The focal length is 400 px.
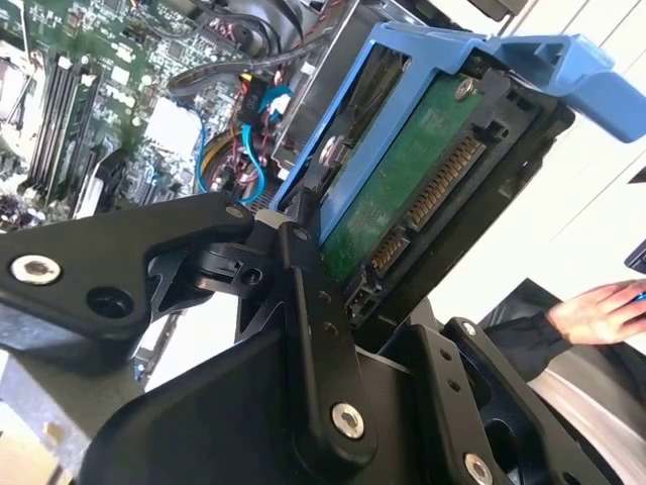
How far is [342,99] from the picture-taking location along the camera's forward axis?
0.18 m

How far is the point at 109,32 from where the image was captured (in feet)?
1.13

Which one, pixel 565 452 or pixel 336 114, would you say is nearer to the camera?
pixel 565 452

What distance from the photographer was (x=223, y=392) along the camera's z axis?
0.07 metres

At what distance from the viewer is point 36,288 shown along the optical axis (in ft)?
0.20

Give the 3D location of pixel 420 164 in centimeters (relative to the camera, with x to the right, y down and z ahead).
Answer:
(2.6, -2.0, 10.4)

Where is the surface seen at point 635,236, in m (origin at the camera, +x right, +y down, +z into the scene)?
(0.432, -0.005, 0.544)

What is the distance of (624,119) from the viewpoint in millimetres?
76

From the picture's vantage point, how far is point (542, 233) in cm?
47.0

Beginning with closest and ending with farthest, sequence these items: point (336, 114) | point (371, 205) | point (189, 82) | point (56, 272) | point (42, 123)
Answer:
point (56, 272)
point (371, 205)
point (336, 114)
point (189, 82)
point (42, 123)

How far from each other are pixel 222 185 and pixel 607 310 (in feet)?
1.95

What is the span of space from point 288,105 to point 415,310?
236mm

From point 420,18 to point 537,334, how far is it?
60.2 centimetres

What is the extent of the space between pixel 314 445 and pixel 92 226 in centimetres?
5.9

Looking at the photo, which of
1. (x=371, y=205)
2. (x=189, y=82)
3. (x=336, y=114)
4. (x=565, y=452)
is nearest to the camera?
(x=565, y=452)

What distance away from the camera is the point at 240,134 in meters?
0.34

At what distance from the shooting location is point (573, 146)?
1.353 feet

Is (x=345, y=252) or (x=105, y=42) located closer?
(x=345, y=252)

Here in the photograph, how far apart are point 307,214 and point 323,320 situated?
63mm

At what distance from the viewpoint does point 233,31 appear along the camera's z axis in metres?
0.34

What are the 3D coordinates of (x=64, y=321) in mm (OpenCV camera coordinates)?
(-39, 12, 60)

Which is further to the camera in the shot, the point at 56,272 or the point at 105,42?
the point at 105,42

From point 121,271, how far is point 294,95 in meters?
0.25
